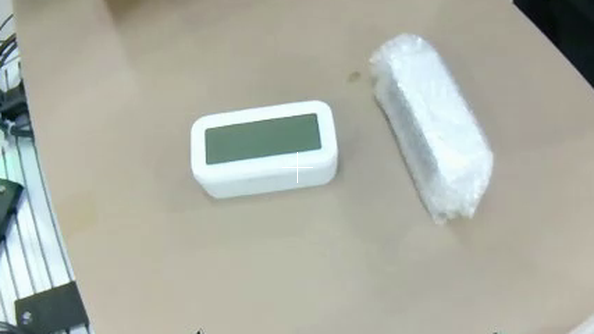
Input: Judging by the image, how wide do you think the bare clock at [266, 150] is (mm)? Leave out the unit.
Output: 73
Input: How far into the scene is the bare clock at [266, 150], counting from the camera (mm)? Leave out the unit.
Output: 417
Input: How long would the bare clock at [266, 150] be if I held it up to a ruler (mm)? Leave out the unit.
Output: 123
